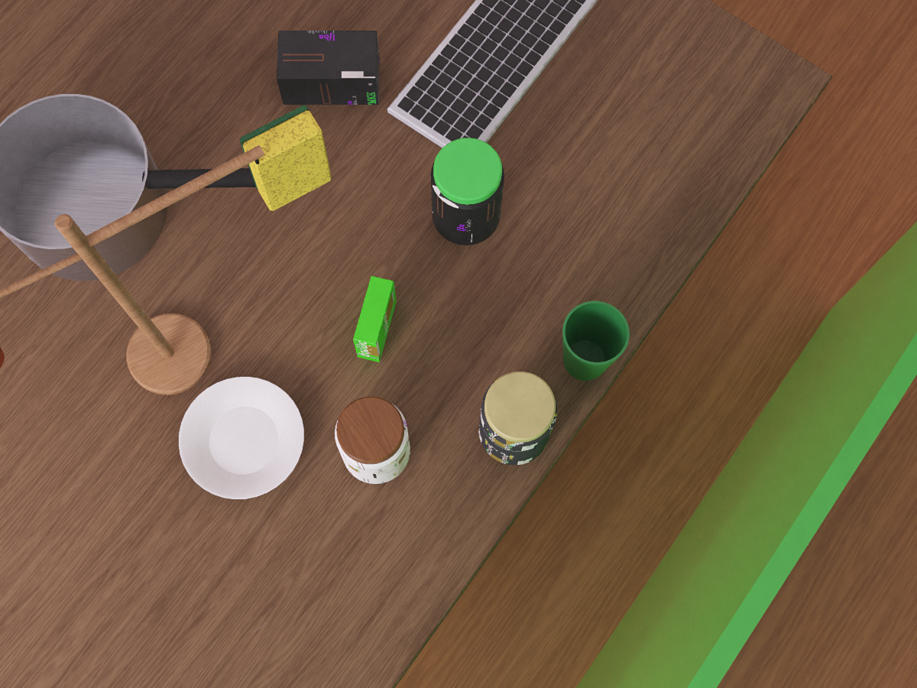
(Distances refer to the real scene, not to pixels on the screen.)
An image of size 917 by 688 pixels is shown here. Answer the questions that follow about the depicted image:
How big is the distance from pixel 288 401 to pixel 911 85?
57.95 inches

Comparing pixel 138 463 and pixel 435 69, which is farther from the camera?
pixel 435 69

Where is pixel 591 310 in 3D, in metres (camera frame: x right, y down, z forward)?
(0.155, -0.039, 1.361)

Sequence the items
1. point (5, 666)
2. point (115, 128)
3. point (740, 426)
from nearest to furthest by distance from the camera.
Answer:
1. point (5, 666)
2. point (115, 128)
3. point (740, 426)

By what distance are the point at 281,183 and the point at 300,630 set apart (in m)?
0.512

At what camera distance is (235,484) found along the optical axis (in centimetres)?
137.8

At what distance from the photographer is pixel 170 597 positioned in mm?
1351

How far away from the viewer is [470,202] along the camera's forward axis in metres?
1.355

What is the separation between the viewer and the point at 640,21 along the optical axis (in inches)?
62.06

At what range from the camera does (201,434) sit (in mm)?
1397

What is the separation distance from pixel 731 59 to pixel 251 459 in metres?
0.816

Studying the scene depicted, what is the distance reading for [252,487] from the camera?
137.3cm

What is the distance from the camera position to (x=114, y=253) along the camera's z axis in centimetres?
141.0

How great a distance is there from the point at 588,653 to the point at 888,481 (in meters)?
0.598

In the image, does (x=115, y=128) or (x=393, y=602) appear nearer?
(x=393, y=602)

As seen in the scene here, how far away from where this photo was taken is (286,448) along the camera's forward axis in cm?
139.1

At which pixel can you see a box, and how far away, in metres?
(328, 67), 1.474 metres

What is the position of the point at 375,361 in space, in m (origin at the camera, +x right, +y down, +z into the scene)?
(-0.101, 0.021, 1.433)
